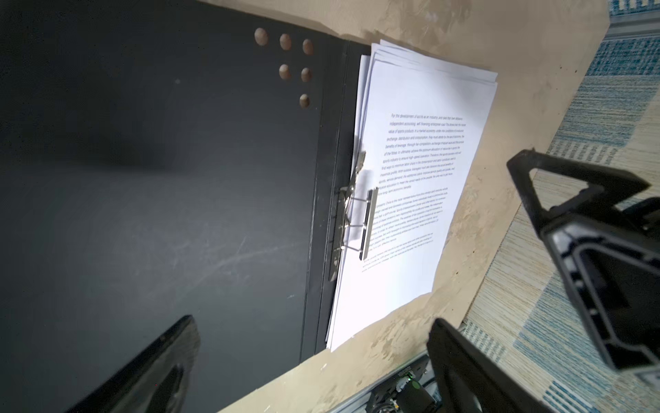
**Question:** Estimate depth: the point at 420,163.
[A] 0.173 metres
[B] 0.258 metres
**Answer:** B

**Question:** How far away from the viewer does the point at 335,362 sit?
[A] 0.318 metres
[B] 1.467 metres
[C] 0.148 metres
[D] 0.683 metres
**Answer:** A

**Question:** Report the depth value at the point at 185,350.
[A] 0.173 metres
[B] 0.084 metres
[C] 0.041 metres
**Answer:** B

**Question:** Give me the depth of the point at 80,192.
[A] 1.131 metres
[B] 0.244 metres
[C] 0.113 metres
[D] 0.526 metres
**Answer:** C

